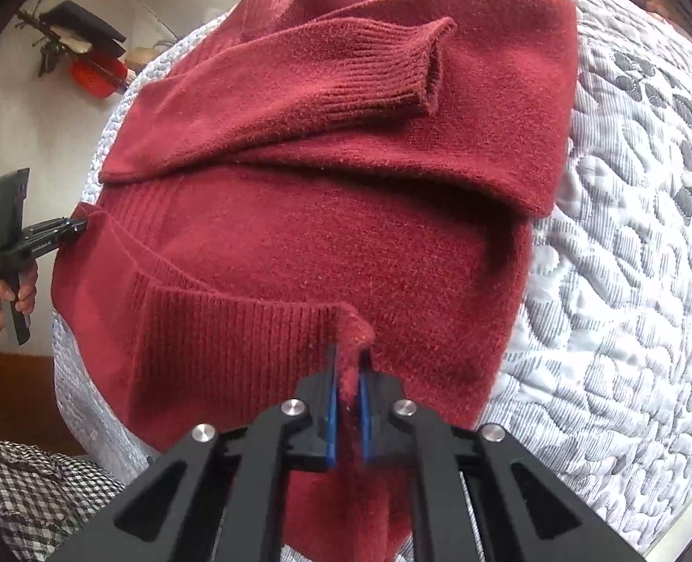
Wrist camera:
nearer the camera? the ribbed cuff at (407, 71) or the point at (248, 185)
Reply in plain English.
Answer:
The ribbed cuff at (407, 71) is nearer the lens.
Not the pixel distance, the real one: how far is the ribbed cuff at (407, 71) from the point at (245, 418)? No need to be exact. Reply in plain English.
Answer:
Best guess: 207 millimetres.
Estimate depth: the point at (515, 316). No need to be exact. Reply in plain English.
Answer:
About 106 millimetres.
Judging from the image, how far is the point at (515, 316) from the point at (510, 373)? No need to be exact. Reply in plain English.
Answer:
Just about 28 millimetres.
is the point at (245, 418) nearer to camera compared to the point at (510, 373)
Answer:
no
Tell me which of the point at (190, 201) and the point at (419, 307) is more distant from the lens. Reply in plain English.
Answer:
That would be the point at (190, 201).
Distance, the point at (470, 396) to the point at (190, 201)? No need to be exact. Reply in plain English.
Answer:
Estimated: 225 millimetres.
